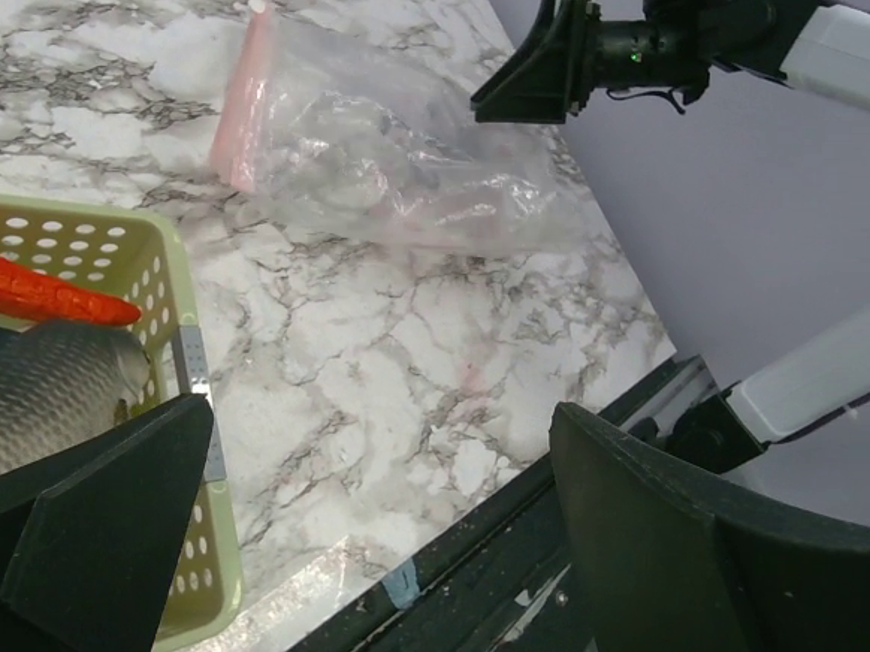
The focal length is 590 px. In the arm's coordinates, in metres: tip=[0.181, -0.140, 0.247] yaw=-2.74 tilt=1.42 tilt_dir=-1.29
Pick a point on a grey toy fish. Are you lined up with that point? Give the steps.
Grey toy fish: pixel (8, 398)
Spot straight below the gripper: (127, 547)
Offset right in the image ≈ -0.077 m
Offset up in the image ≈ 0.027 m
Image right, in the arm's axes = (cos(yaw), sin(yaw)) = (cos(-2.74), sin(-2.74)) = (-0.920, -0.391)
Image up, in the arm's axes = (-sin(yaw), cos(yaw)) = (0.391, -0.920)
Move = offset right × image right + offset up × image up = -0.077 × (-0.920, -0.391) + 0.027 × (0.391, -0.920) = (0.081, 0.005) m
Target = tip + move = (0.181, -0.140) + (0.081, 0.005) = (0.262, -0.135) m
Length of the move = √(0.081² + 0.005²) = 0.081 m
Lined up (within 0.02 m)? 0.081 ≥ 0.02, so no
